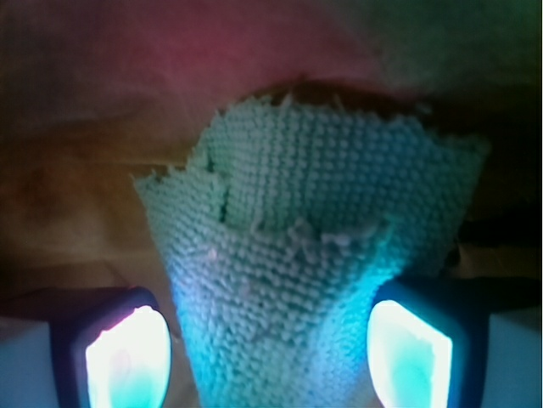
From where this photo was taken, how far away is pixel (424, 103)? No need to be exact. ~75 mm
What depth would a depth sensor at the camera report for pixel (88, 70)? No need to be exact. ~78 mm
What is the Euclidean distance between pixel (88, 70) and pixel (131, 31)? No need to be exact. ~18 mm
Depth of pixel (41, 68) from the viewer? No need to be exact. ~76 mm
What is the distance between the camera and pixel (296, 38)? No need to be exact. ~71 mm
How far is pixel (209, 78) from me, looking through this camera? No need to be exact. ~80 mm
